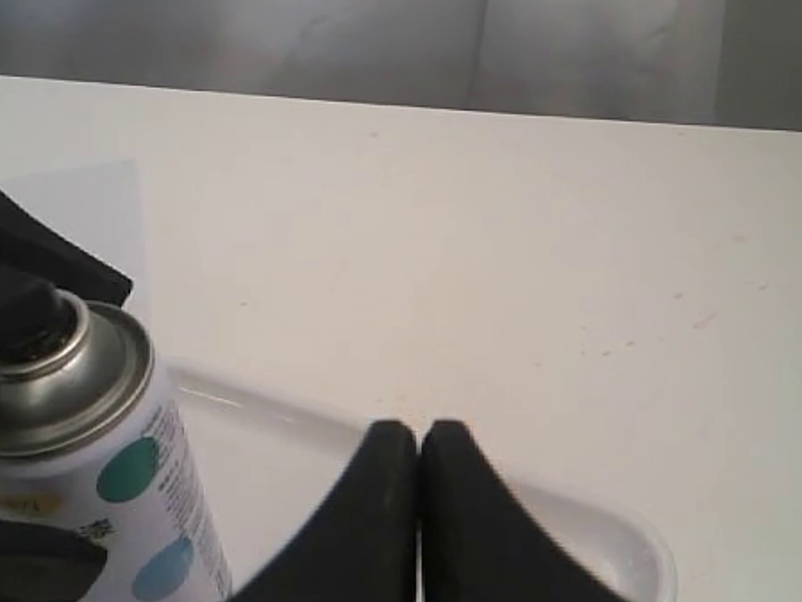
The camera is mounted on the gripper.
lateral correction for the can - 3.5 inches left
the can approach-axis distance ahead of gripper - 4.0 inches
